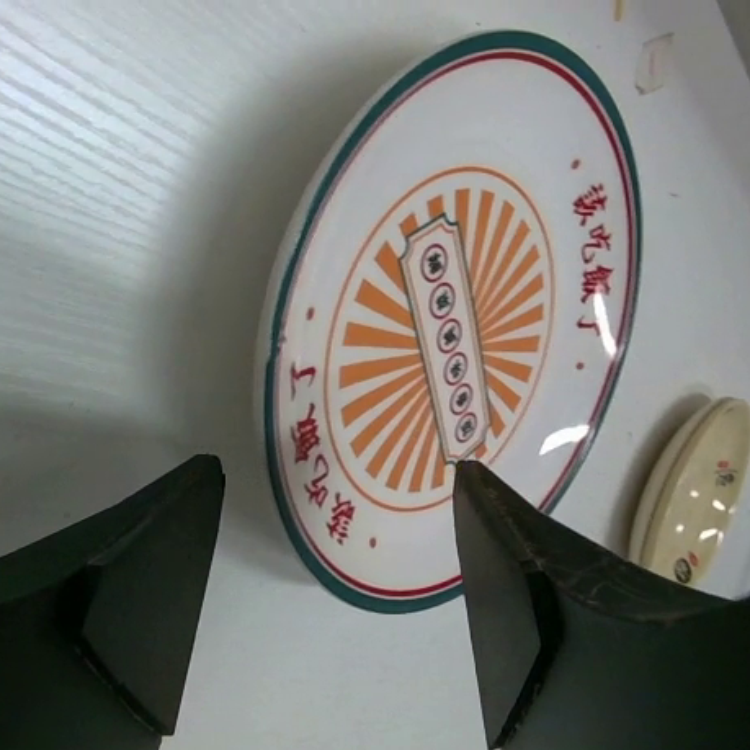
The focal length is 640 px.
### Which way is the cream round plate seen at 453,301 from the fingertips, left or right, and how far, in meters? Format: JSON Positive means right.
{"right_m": 0.035}

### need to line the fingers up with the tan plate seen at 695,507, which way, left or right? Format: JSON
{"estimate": "right"}

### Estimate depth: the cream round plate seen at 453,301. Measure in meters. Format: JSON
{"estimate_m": 0.207}

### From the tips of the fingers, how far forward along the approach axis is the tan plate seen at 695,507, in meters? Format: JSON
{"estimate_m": 0.146}

